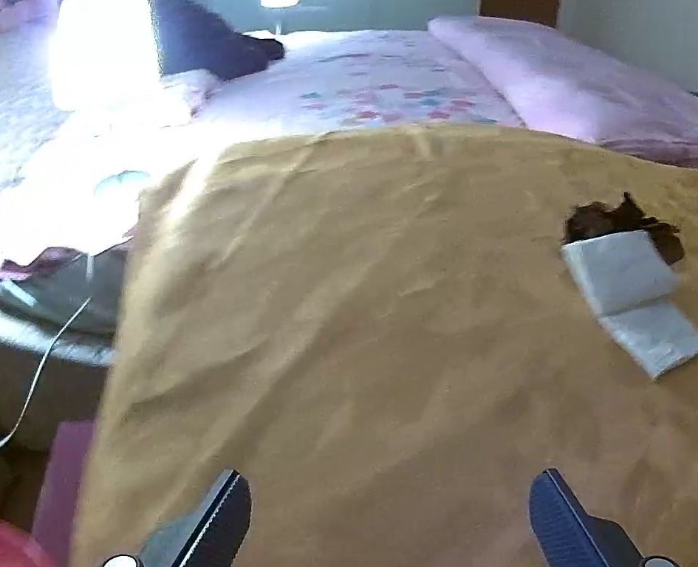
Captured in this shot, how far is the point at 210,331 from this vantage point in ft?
0.683

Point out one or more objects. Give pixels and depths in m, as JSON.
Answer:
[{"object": "pink bed", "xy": [388, 78], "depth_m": 1.150}, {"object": "folded white paper packet", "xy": [631, 284], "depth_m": 0.216}, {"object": "lit white lamp", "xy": [103, 42], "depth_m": 0.532}, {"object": "golden-yellow floral cloth", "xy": [388, 330], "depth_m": 0.208}]

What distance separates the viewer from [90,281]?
623mm

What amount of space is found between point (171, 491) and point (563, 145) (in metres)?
0.444

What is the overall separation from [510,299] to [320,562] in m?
0.159

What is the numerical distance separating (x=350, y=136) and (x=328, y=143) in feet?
0.082

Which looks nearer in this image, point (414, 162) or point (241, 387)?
point (241, 387)

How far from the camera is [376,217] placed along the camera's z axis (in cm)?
28.5

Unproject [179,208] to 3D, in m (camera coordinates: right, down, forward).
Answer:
(-0.124, -0.058, 0.317)

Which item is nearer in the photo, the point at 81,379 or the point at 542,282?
the point at 542,282

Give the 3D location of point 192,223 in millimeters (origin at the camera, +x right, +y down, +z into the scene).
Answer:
(-102, -42, 286)

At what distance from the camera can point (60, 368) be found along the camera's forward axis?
62.0 centimetres

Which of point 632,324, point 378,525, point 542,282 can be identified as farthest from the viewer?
point 542,282

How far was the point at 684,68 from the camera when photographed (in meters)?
2.067

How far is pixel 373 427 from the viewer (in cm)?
16.7

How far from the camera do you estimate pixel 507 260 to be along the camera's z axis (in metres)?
0.252

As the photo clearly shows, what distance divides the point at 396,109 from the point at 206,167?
0.663 metres

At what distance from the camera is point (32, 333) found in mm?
610
